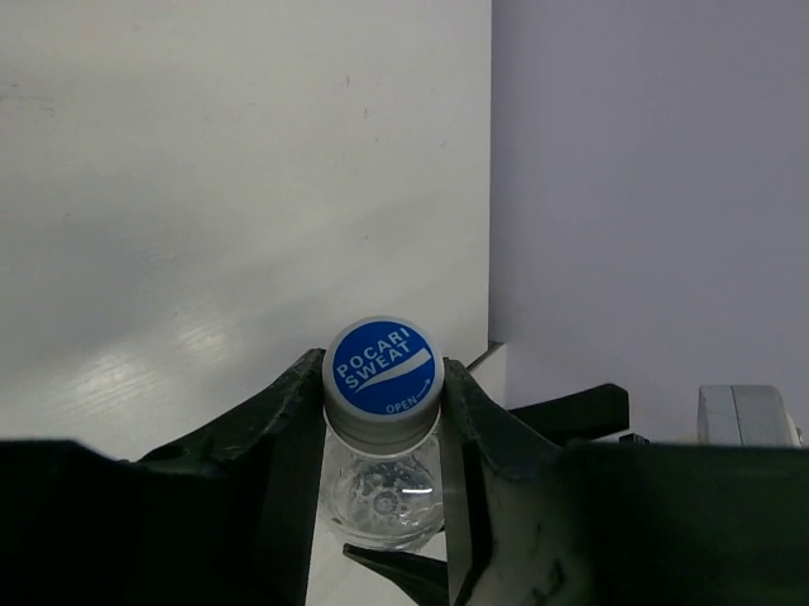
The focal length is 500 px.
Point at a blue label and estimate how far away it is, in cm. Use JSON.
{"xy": [383, 365], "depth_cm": 12.7}
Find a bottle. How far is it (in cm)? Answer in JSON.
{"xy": [397, 489], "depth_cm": 16.9}
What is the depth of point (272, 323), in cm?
43.4
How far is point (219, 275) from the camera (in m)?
0.381
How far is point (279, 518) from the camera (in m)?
0.090
